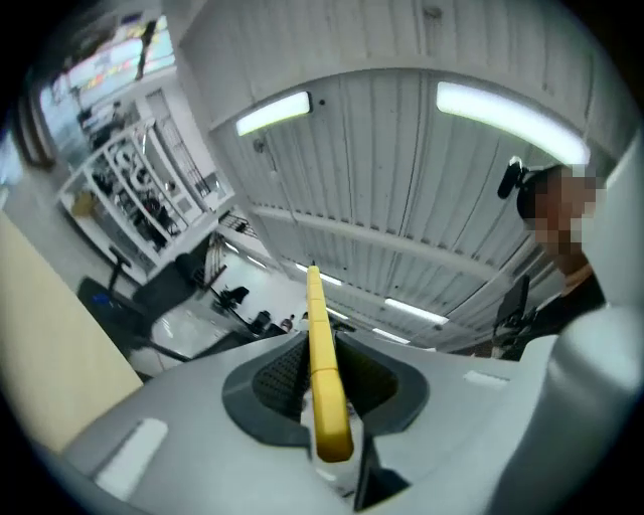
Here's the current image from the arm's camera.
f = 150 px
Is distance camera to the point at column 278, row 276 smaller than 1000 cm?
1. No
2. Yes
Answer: 2.
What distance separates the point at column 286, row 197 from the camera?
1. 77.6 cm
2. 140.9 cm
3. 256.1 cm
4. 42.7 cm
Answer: 3.
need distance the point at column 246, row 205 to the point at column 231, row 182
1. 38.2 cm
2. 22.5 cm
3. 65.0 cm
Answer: 3.
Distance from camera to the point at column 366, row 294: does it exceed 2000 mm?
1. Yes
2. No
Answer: 1.
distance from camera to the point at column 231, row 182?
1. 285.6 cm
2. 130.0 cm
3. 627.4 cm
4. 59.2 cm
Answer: 1.
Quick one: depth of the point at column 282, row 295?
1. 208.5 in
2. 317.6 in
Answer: 1.
